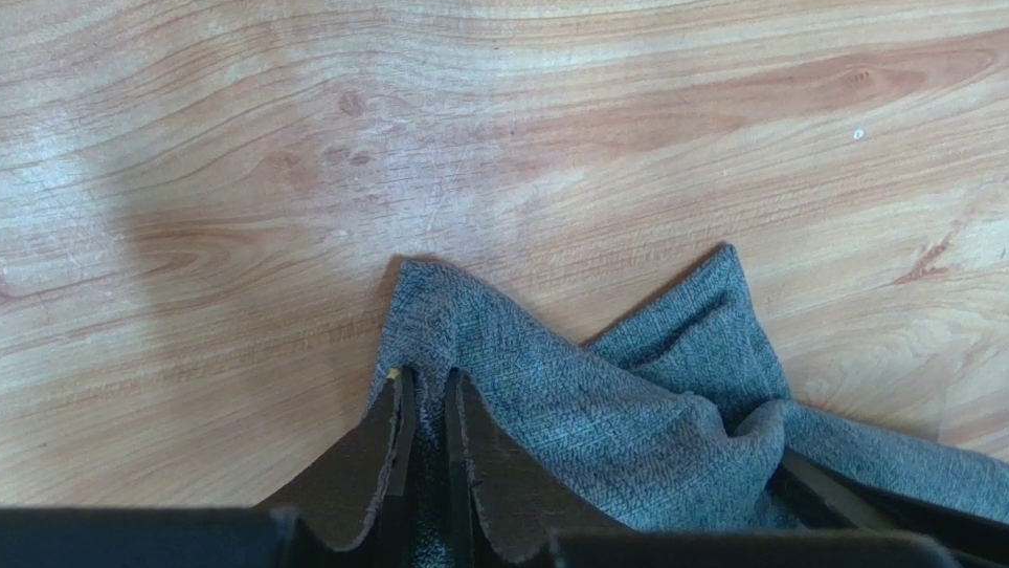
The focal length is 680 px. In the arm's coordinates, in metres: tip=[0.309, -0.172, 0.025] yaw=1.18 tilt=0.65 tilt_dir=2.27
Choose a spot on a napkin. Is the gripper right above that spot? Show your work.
Napkin: pixel (611, 389)
Where the gripper would land: (407, 357)
Error right in the picture ≈ 0.050 m
Error up in the picture ≈ -0.011 m
Picture right, in the arm's axes = (cos(yaw), sin(yaw)) = (cos(1.18), sin(1.18)) = (0.381, 0.925)
Picture up, in the arm's axes = (-sin(yaw), cos(yaw)) = (-0.925, 0.381)
Move = error right × picture right + error up × picture up = 0.050 × (0.381, 0.925) + (-0.011) × (-0.925, 0.381) = (0.029, 0.042) m
Goal = tip + move = (0.309, -0.172) + (0.029, 0.042) = (0.338, -0.130) m
Distance to move = √(0.029² + 0.042²) = 0.051 m
Lined up (within 0.02 m)? 0.051 ≥ 0.02, so no
